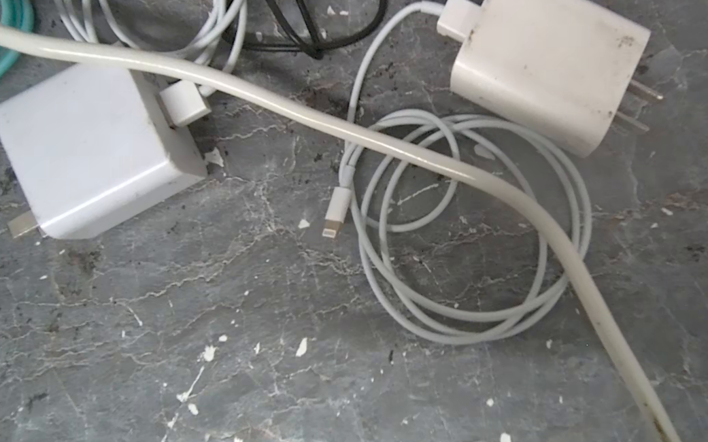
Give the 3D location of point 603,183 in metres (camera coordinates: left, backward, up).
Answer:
(-0.099, -0.167, 0.014)

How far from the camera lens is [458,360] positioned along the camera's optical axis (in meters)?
0.17

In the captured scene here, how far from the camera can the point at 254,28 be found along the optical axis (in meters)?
0.20

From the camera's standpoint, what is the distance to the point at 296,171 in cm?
19.3

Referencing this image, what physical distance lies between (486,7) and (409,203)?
0.243 ft

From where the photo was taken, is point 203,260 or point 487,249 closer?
point 487,249

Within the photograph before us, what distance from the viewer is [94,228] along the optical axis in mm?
191

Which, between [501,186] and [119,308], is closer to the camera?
[501,186]

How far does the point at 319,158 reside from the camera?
0.19 meters

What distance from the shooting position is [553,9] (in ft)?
0.50

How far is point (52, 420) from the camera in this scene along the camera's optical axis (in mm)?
203

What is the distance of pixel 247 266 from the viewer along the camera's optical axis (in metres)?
0.19

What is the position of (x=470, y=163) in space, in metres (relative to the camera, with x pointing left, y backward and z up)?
(-0.048, -0.179, 0.022)

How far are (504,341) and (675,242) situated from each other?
7.6cm

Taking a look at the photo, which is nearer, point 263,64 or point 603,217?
point 603,217

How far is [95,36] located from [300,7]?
0.09m

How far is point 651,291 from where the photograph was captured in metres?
0.16

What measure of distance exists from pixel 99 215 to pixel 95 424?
0.08m

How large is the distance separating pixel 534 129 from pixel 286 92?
10.2cm

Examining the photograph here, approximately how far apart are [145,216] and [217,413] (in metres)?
0.08

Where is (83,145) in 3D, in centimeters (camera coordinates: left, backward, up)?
(9.1, -17.7, 2.5)
